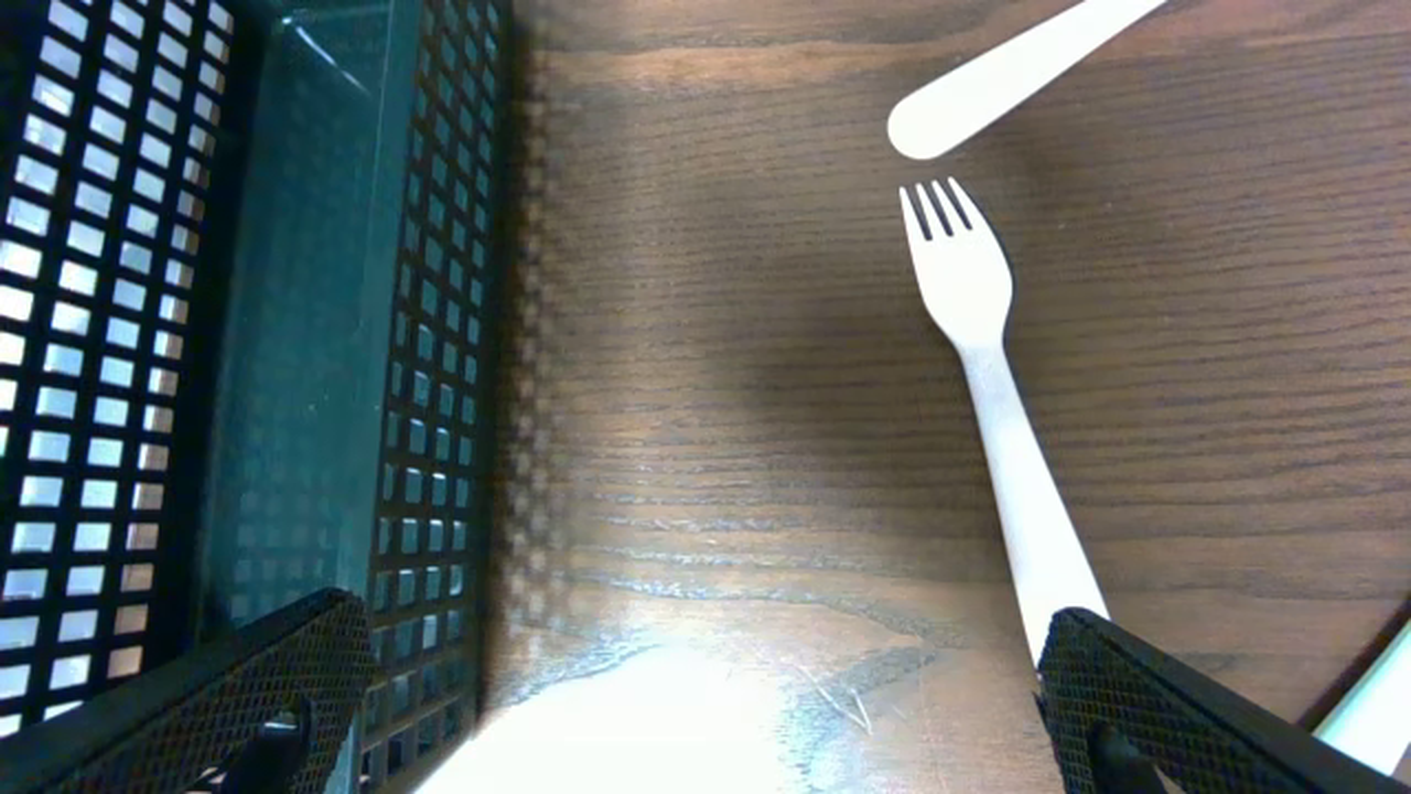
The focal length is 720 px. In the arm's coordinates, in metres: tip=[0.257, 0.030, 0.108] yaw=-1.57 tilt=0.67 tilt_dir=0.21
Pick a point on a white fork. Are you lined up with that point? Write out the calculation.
White fork: pixel (993, 376)
Going straight down, the gripper lands at: (766, 601)
Offset right in the picture ≈ 0.068 m
Offset up in the picture ≈ 0.065 m
Picture right, in the arm's axes = (cos(yaw), sin(yaw)) = (cos(-1.57), sin(-1.57)) = (0.001, -1.000)
Picture up, in the arm's axes = (-sin(yaw), cos(yaw)) = (1.000, 0.001)
Move = offset right × picture right + offset up × picture up = 0.068 × (0.001, -1.000) + 0.065 × (1.000, 0.001) = (0.065, -0.068) m
Target = tip + move = (0.257, 0.030) + (0.065, -0.068) = (0.322, -0.038) m
Length of the move = √(0.065² + (-0.068)²) = 0.094 m
Lined up (within 0.02 m)? 0.094 ≥ 0.02, so no
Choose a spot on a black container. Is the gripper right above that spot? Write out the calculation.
Black container: pixel (221, 331)
Going straight down, the gripper lands at: (766, 601)
Offset right in the picture ≈ -0.187 m
Offset up in the picture ≈ 0.088 m
Picture right, in the arm's axes = (cos(yaw), sin(yaw)) = (cos(-1.57), sin(-1.57)) = (0.001, -1.000)
Picture up, in the arm's axes = (-sin(yaw), cos(yaw)) = (1.000, 0.001)
Move = offset right × picture right + offset up × picture up = -0.187 × (0.001, -1.000) + 0.088 × (1.000, 0.001) = (0.088, 0.187) m
Target = tip + move = (0.257, 0.030) + (0.088, 0.187) = (0.345, 0.217) m
Length of the move = √(0.088² + 0.187²) = 0.207 m
Lined up (within 0.02 m)? 0.207 ≥ 0.02, so no
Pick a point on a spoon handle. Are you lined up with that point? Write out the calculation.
Spoon handle: pixel (1015, 78)
Going straight down, the gripper lands at: (766, 601)
Offset right in the picture ≈ 0.083 m
Offset up in the picture ≈ 0.162 m
Picture right, in the arm's axes = (cos(yaw), sin(yaw)) = (cos(-1.57), sin(-1.57)) = (0.001, -1.000)
Picture up, in the arm's axes = (-sin(yaw), cos(yaw)) = (1.000, 0.001)
Move = offset right × picture right + offset up × picture up = 0.083 × (0.001, -1.000) + 0.162 × (1.000, 0.001) = (0.162, -0.083) m
Target = tip + move = (0.257, 0.030) + (0.162, -0.083) = (0.419, -0.053) m
Length of the move = √(0.162² + (-0.083)²) = 0.182 m
Lined up (within 0.02 m)? 0.182 ≥ 0.02, so no
